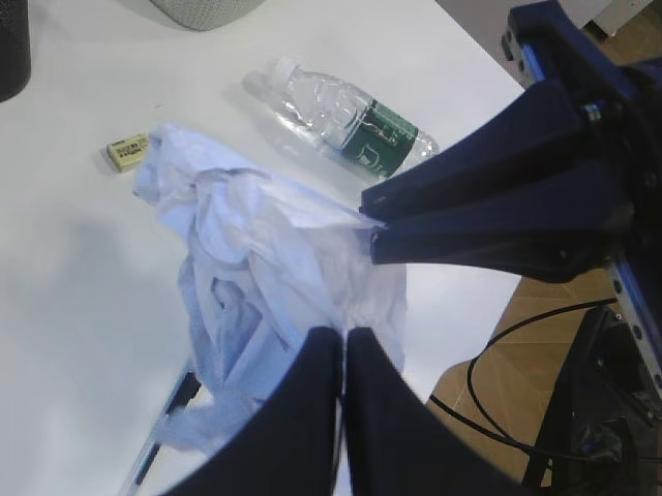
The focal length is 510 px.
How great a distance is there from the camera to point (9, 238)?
345 mm

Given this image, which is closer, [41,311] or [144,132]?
[41,311]

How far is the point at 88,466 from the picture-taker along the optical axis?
31.1 cm

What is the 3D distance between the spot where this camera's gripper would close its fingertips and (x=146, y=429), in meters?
0.26

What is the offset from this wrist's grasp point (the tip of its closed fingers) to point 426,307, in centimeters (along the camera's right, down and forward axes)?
(8.7, 4.1, 35.8)

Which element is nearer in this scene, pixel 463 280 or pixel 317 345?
pixel 317 345

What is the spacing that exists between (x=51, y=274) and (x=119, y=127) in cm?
13.3

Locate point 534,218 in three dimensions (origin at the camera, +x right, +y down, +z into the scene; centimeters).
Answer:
(6.0, -0.4, 15.2)

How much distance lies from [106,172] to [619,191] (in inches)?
14.06

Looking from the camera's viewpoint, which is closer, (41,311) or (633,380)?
(41,311)

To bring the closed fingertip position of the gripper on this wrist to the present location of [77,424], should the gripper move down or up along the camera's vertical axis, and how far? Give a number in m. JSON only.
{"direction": "down", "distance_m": 0.088}

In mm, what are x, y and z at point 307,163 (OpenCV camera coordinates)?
(-23, -64, 486)

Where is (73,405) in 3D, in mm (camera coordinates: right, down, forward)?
(-161, 110, 321)

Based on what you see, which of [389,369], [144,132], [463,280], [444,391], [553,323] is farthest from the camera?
[553,323]

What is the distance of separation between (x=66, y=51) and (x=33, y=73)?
1.43 inches

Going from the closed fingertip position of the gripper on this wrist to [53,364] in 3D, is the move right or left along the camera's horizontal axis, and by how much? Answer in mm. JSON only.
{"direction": "left", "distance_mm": 179}

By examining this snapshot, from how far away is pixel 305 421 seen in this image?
80 millimetres

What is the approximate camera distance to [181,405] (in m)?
0.34

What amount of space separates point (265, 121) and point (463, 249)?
358 millimetres

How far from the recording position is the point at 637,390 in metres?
0.49

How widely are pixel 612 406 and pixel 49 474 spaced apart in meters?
0.47

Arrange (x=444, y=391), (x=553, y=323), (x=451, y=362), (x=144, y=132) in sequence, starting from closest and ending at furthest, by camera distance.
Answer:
(x=144, y=132) → (x=451, y=362) → (x=444, y=391) → (x=553, y=323)

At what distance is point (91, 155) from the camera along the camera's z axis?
15.53 inches

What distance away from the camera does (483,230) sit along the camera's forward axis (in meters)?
0.16

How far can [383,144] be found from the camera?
18.79 inches

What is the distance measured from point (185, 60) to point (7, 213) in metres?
0.21

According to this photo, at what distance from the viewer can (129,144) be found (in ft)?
1.31
